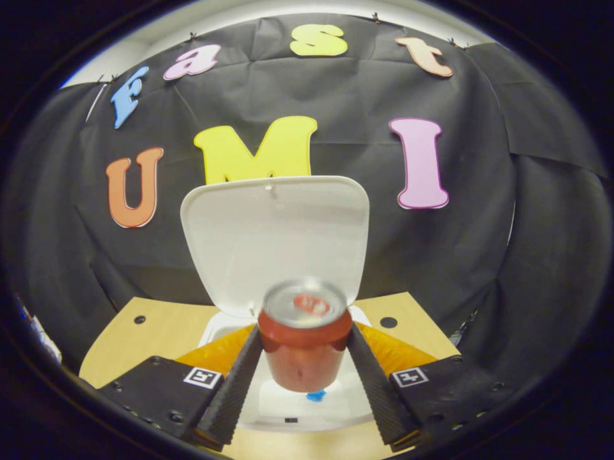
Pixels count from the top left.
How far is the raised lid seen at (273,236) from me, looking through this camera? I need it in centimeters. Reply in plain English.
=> The camera is 20.1 centimetres from the raised lid seen at (273,236).
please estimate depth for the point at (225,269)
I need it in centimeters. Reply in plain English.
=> I'd estimate 20.9 centimetres.
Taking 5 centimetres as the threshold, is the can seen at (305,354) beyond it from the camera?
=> yes
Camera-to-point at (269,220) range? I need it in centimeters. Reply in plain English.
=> That's 19.4 centimetres.
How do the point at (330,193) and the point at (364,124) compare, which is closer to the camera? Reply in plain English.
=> Should be the point at (330,193).
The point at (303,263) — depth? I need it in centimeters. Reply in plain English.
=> The depth is 21.8 centimetres.
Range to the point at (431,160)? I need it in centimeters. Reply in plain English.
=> It's 47.4 centimetres away.
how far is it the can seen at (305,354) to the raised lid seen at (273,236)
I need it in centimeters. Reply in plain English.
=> Just about 13.1 centimetres.
